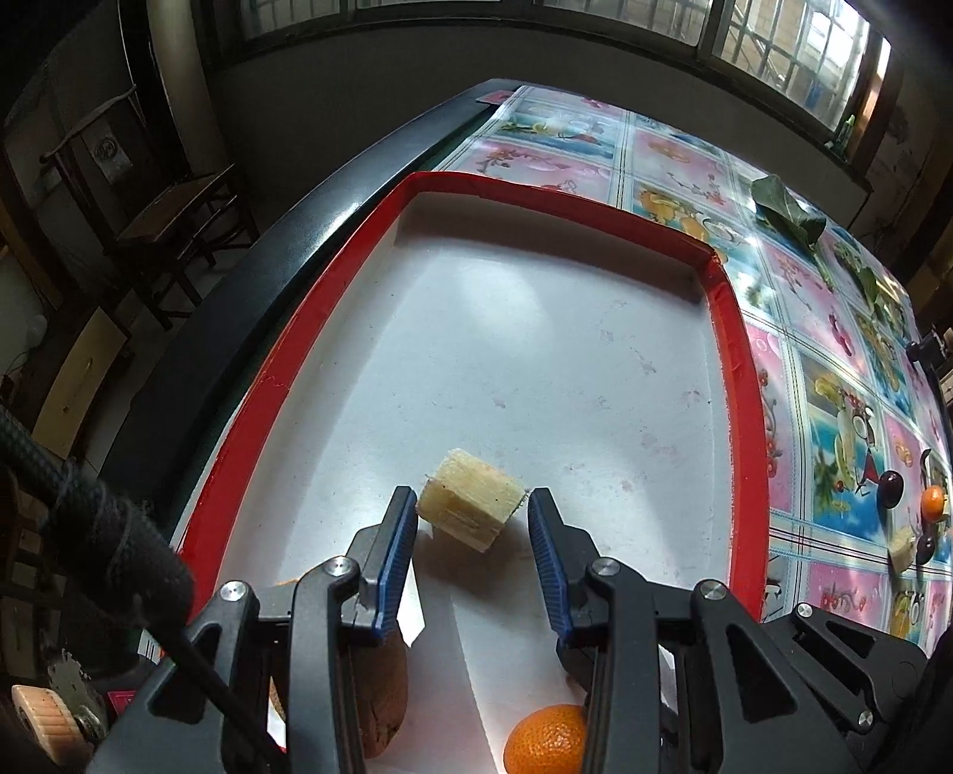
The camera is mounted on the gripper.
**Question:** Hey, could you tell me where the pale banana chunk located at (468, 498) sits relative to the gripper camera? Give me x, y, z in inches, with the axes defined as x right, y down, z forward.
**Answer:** -0.1, 1.1, 4.3

